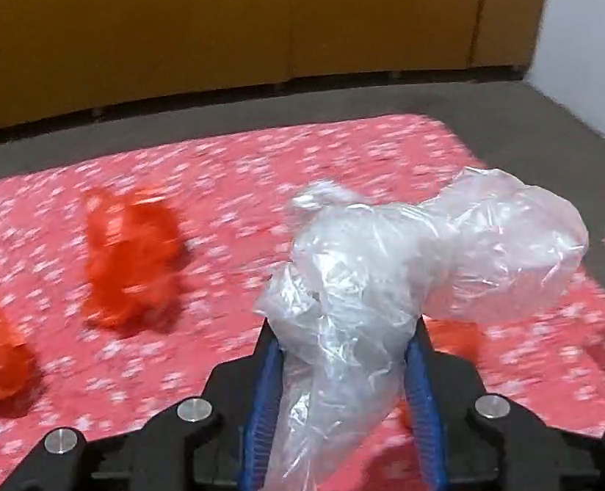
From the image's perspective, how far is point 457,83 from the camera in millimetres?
1790

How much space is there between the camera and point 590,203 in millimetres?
1176

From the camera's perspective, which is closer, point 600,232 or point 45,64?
point 600,232

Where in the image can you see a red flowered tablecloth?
(2, 466)

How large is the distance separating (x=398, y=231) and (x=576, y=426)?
20.3cm

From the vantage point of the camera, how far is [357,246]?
109 mm

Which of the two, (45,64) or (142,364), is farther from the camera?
(45,64)

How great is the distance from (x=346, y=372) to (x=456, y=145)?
0.41 metres

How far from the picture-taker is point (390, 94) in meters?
1.67

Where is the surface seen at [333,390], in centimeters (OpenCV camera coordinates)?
(0.6, 3.3, 9.8)

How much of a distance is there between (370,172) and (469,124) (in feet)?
4.22

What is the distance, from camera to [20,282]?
30.5 cm

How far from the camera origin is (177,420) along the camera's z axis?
0.253 feet

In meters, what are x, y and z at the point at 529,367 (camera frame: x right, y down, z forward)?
(0.139, 0.079, 0.251)

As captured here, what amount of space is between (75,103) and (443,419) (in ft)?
5.55

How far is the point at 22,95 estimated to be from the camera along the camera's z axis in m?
1.35

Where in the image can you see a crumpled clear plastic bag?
[406,261]

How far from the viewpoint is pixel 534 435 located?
6.8 centimetres
